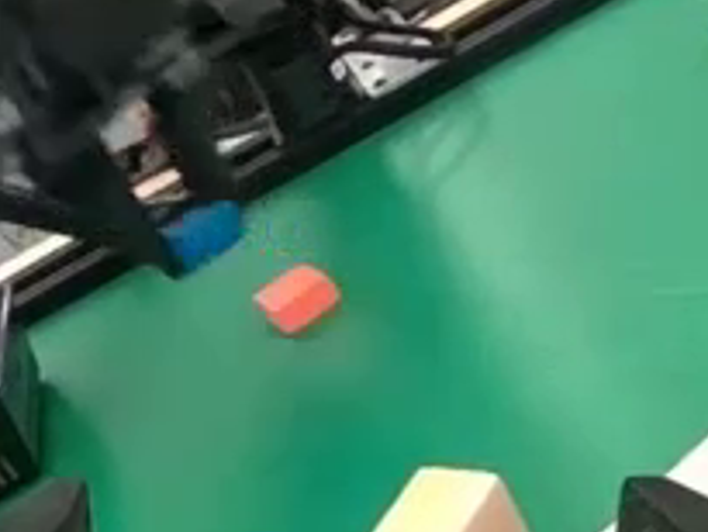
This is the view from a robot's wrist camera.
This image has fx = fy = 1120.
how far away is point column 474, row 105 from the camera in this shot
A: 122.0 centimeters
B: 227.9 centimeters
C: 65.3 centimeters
C

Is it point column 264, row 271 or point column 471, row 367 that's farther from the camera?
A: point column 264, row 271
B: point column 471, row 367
A

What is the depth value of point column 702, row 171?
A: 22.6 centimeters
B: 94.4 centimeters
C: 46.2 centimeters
C

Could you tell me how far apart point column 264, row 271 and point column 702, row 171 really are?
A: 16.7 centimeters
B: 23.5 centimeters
B

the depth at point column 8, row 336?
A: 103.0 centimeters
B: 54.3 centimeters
B

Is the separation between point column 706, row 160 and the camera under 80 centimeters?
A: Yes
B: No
A

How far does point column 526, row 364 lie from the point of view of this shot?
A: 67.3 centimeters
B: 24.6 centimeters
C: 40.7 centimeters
C

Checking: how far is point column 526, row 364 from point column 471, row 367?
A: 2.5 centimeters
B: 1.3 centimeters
A

